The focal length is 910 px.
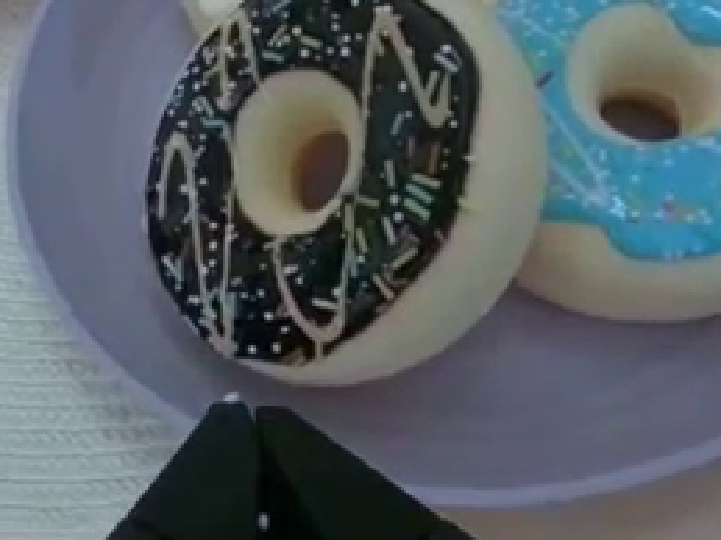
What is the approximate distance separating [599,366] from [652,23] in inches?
2.63

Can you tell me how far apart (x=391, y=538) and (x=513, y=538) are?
0.376ft

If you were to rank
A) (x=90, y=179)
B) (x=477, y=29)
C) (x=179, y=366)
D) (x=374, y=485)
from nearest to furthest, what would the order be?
(x=374, y=485) < (x=477, y=29) < (x=179, y=366) < (x=90, y=179)

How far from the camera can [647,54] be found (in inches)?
7.56

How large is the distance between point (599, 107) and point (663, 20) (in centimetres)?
2.0

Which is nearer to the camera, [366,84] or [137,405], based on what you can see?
[366,84]

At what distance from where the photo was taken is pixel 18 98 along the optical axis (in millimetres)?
205

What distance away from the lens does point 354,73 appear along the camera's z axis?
0.16 metres

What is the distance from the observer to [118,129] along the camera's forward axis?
0.22m

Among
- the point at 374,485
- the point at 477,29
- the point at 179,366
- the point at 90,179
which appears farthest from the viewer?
the point at 90,179

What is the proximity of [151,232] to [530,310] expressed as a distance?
0.08 metres

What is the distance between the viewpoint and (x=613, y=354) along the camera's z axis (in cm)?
19.0

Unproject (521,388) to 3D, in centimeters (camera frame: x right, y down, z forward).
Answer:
(3.0, 2.3, 18.8)

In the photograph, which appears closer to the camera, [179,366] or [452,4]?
[452,4]

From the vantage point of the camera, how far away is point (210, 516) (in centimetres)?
7.5

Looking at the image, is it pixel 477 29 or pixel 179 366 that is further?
pixel 179 366

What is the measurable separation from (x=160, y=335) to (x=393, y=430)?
0.05 m

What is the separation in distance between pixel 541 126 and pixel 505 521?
0.249 ft

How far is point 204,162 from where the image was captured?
0.18 m

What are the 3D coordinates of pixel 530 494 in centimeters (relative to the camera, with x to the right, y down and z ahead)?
(2.7, 3.7, 15.7)

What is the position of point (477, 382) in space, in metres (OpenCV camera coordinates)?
(0.022, 0.022, 0.189)

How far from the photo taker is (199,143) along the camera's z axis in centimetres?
17.8

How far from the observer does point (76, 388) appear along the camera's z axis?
0.20 meters
